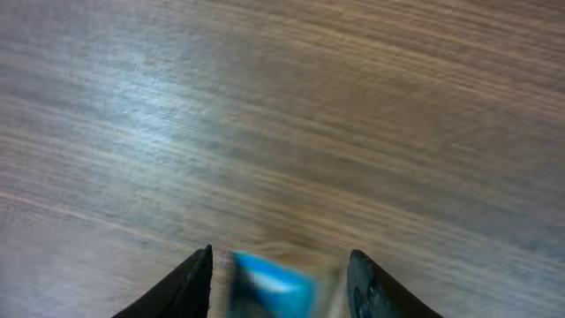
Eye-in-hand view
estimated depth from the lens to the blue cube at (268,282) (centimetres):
12.3
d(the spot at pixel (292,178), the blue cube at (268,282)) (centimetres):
4.6
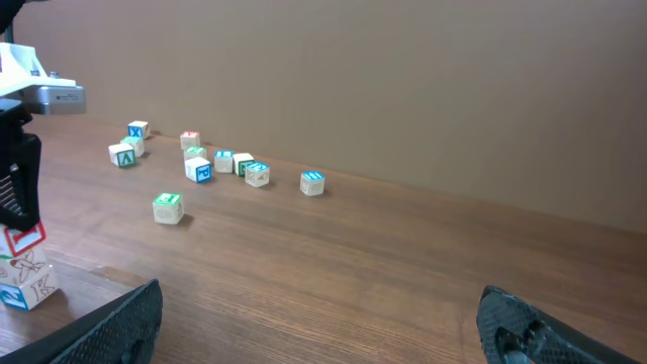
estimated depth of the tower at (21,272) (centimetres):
28.0
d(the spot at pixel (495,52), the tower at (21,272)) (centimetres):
63.5
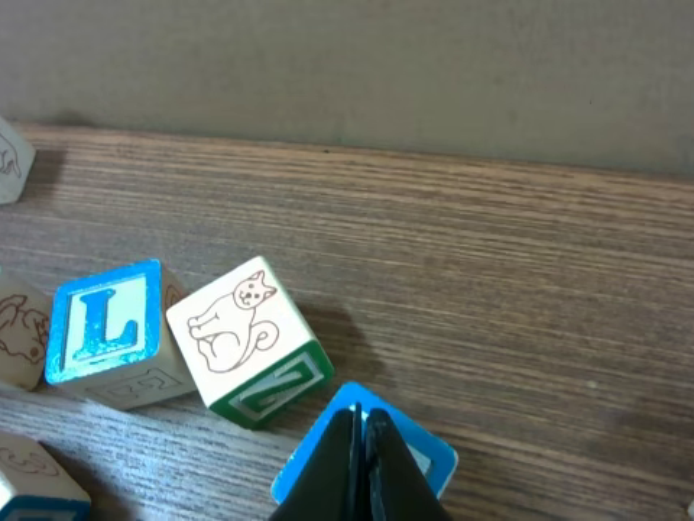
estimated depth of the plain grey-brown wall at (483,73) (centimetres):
14.9
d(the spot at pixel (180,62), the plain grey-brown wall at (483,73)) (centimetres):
11.2
